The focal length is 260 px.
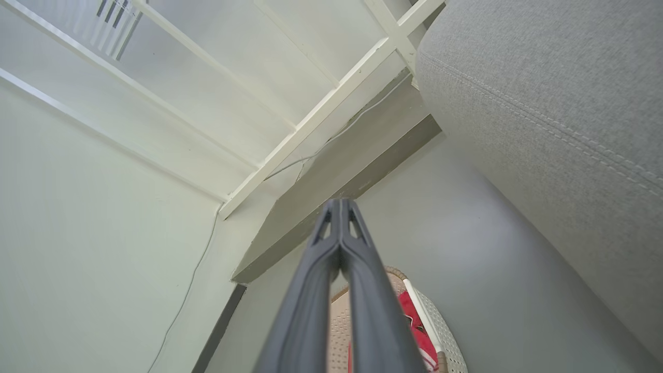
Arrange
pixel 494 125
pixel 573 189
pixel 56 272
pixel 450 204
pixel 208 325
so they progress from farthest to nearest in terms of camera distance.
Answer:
pixel 208 325 → pixel 56 272 → pixel 450 204 → pixel 494 125 → pixel 573 189

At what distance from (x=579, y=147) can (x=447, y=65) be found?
0.206 m

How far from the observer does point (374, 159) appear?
2.490 feet

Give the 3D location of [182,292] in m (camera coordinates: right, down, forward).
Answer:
(-0.550, 0.394, 0.912)

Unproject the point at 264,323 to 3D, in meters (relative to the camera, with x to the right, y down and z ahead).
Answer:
(-0.226, 0.463, 0.844)

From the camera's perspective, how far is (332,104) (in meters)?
0.780

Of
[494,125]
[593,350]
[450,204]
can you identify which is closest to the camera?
[494,125]

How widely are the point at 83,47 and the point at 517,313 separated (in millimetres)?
1119

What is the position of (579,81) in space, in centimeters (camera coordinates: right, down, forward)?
(18.2, -7.7, 17.8)

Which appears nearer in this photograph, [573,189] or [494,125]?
[573,189]

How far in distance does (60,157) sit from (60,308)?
1.486 ft

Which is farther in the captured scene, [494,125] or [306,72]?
[306,72]

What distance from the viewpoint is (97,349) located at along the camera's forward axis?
76.0 centimetres

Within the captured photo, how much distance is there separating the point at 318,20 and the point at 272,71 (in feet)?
0.779

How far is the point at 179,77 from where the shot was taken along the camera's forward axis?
0.893 meters

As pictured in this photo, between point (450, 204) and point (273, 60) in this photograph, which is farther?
point (273, 60)

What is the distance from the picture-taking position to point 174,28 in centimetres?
60.9

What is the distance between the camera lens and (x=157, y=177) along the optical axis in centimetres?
86.1

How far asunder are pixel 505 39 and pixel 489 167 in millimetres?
146

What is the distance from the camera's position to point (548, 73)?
200 mm

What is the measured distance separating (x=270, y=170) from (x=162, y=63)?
0.526 m

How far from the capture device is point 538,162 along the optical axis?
0.209 metres

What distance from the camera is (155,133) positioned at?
2.803 ft
